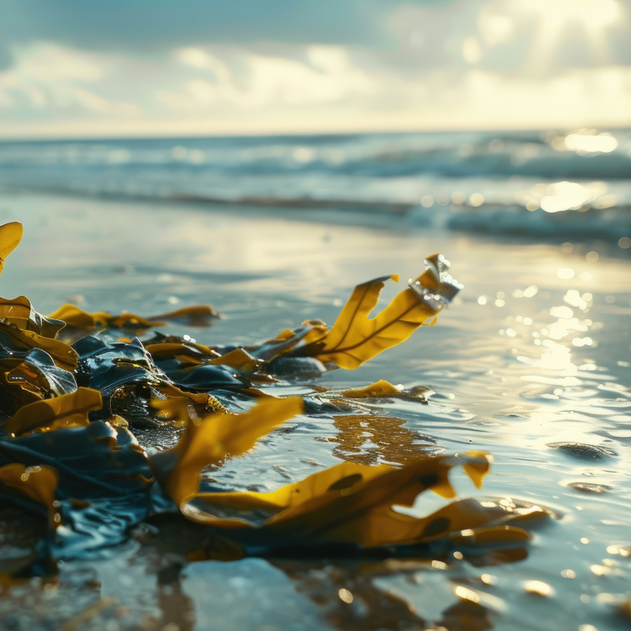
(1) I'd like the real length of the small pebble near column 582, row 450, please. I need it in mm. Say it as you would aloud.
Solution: Thirty-five millimetres
